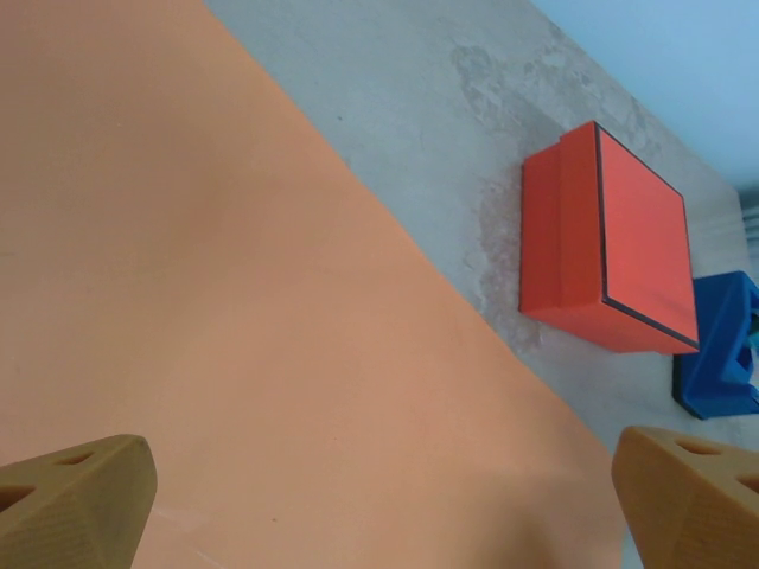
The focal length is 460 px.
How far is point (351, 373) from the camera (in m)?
0.27
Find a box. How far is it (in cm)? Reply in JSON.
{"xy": [617, 243], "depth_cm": 33.4}
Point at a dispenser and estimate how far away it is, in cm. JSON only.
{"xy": [718, 357], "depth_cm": 47.3}
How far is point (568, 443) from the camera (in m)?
0.37
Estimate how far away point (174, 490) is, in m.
0.20
